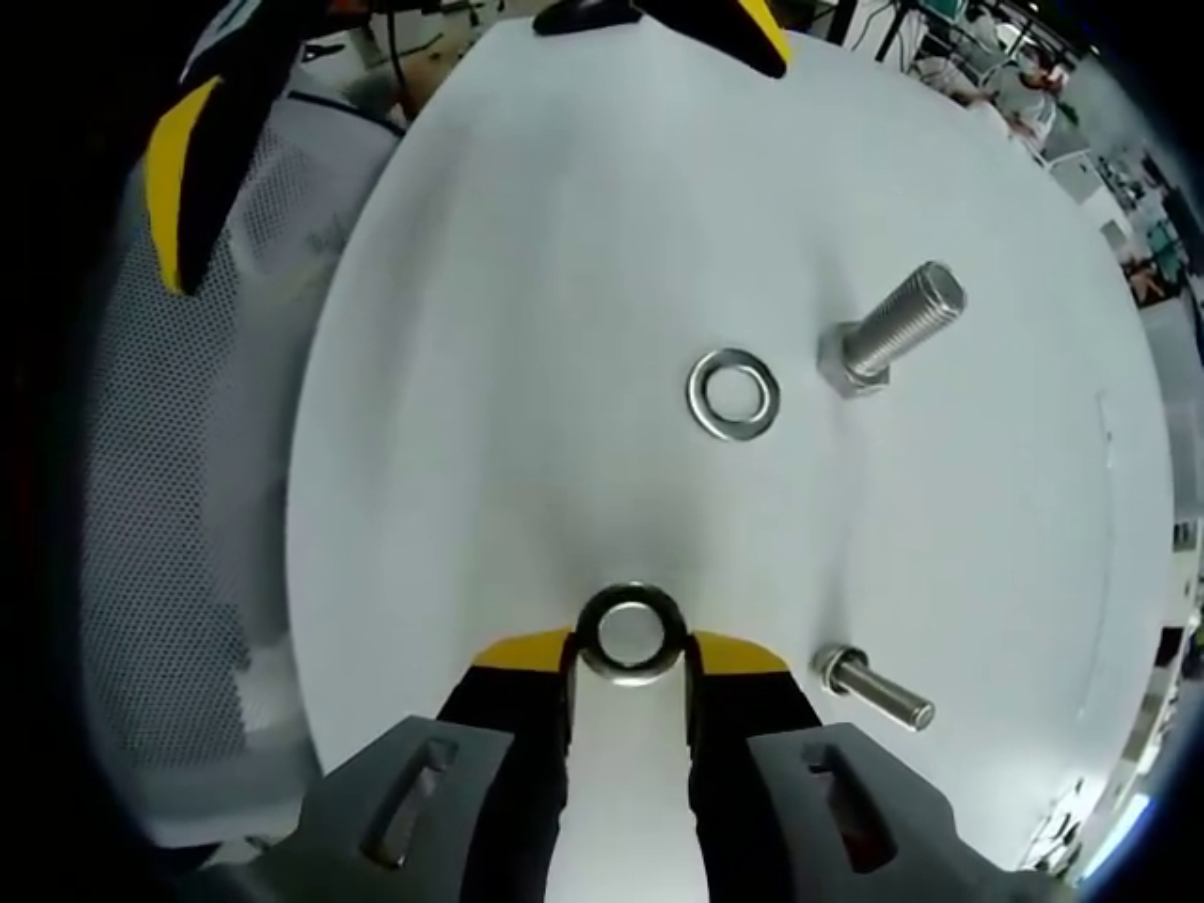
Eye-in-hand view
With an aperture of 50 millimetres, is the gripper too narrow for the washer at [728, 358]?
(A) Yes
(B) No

(B)

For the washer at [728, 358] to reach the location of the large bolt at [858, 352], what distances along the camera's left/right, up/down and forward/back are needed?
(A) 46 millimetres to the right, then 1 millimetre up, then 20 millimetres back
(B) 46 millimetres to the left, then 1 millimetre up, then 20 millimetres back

(A)

